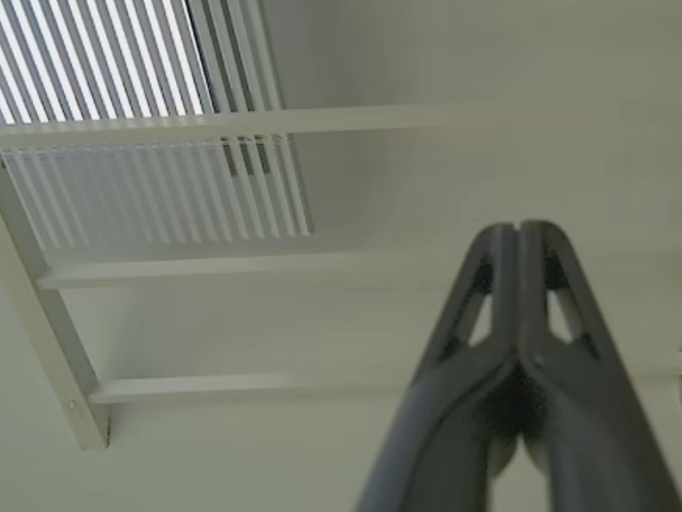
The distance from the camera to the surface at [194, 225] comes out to 1.084 metres.
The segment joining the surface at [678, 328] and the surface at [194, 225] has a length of 0.671 metres.
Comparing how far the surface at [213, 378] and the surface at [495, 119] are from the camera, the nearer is the surface at [495, 119].
